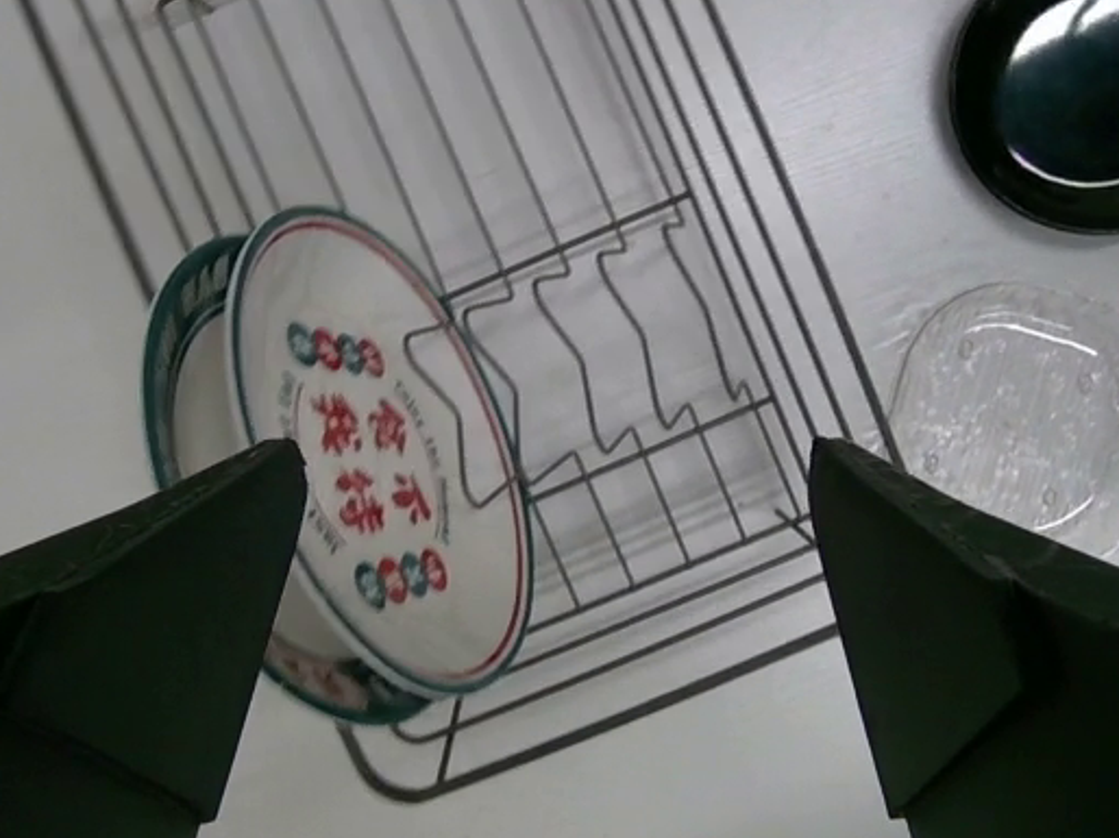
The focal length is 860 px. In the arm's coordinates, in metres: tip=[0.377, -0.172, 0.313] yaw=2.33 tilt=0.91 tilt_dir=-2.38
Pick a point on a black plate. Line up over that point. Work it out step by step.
Black plate: pixel (1111, 79)
Spot straight below the gripper: (576, 407)
Offset right in the picture ≈ 0.273 m
Offset up in the picture ≈ 0.163 m
Picture right, in the arm's axes = (cos(yaw), sin(yaw)) = (cos(2.33), sin(2.33)) = (-0.688, 0.725)
Picture up, in the arm's axes = (-sin(yaw), cos(yaw)) = (-0.725, -0.688)
Move = offset right × picture right + offset up × picture up = 0.273 × (-0.688, 0.725) + 0.163 × (-0.725, -0.688) = (-0.306, 0.086) m
Goal = tip + move = (0.377, -0.172) + (-0.306, 0.086) = (0.071, -0.086) m
Distance to move = √((-0.306)² + 0.086²) = 0.318 m
Lined up before moving (within 0.02 m)? 0.318 ≥ 0.02, so no
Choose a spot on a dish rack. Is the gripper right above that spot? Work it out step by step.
Dish rack: pixel (453, 35)
Spot straight below the gripper: (576, 407)
Offset right in the picture ≈ -0.060 m
Offset up in the picture ≈ 0.191 m
Picture right, in the arm's axes = (cos(yaw), sin(yaw)) = (cos(2.33), sin(2.33)) = (-0.688, 0.725)
Picture up, in the arm's axes = (-sin(yaw), cos(yaw)) = (-0.725, -0.688)
Move = offset right × picture right + offset up × picture up = -0.060 × (-0.688, 0.725) + 0.191 × (-0.725, -0.688) = (-0.097, -0.175) m
Goal = tip + move = (0.377, -0.172) + (-0.097, -0.175) = (0.280, -0.347) m
Distance to move = √((-0.097)² + (-0.175)²) = 0.200 m
Lined up (within 0.02 m)? 0.200 ≥ 0.02, so no
